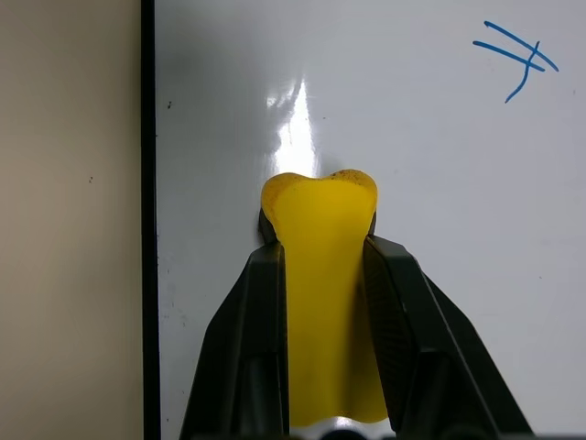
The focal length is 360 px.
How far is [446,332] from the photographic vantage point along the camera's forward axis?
64mm

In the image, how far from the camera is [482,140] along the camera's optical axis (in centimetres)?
14.3

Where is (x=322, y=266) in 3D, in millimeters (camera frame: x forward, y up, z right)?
(96, -12, 9)

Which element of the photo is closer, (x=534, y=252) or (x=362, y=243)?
(x=362, y=243)

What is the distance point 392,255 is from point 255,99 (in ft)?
0.264

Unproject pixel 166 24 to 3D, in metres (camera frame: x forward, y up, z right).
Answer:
(0.130, 0.071, -0.044)

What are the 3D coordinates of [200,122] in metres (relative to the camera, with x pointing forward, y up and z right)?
(0.127, 0.034, -0.031)

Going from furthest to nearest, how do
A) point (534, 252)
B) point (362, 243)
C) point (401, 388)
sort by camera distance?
1. point (534, 252)
2. point (362, 243)
3. point (401, 388)

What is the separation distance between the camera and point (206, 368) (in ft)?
0.203

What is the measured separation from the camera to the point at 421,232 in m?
0.131

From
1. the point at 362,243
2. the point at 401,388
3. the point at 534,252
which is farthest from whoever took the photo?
the point at 534,252

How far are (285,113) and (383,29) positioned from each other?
0.183 ft

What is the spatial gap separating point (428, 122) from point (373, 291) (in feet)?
0.274

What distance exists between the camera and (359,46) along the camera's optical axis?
14.2 centimetres

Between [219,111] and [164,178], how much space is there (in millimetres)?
31

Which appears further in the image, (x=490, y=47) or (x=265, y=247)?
(x=490, y=47)

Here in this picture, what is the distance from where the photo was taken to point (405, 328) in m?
0.066

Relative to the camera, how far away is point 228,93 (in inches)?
5.14

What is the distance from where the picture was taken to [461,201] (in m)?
0.136

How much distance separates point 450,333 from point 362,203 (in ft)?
0.149

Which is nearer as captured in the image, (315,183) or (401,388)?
(401,388)

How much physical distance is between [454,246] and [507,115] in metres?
0.062

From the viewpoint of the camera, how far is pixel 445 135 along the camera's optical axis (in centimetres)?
14.0
